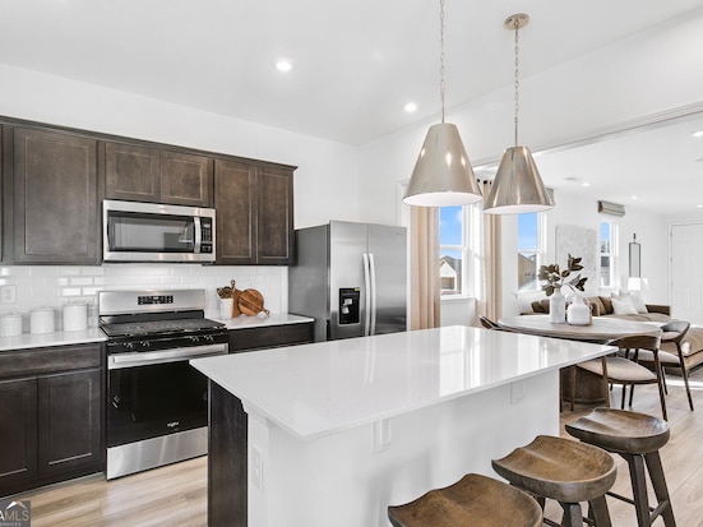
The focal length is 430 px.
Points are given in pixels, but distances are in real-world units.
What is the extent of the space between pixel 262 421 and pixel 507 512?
0.81m

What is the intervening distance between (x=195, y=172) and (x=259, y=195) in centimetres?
57

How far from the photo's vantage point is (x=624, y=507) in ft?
7.80

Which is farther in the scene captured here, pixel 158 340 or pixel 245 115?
pixel 245 115

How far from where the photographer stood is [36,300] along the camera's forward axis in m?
3.06

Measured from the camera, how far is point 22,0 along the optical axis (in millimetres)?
2283

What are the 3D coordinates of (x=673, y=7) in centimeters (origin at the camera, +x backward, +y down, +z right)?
(-221, -135, 170)

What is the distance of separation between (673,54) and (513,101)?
0.99m

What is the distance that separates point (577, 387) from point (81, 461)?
13.6 ft

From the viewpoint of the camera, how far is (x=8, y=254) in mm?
2732

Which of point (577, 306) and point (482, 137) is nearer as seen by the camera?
point (482, 137)

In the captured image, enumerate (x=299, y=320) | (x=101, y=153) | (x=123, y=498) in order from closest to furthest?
1. (x=123, y=498)
2. (x=101, y=153)
3. (x=299, y=320)

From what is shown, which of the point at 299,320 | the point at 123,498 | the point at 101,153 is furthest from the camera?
the point at 299,320

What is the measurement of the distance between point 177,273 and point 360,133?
2.25 m

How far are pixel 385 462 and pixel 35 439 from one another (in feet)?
7.25

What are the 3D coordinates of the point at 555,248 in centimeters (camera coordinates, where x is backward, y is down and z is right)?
(-697, -26, 338)

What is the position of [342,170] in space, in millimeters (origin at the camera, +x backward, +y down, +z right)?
(-4749, -1040, -96)

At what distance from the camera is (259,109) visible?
3.78 metres

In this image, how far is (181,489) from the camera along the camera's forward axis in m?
2.63

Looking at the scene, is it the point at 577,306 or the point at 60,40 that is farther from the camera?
the point at 577,306

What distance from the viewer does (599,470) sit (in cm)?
148

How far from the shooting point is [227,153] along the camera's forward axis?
155 inches

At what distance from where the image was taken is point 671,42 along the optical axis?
7.61ft
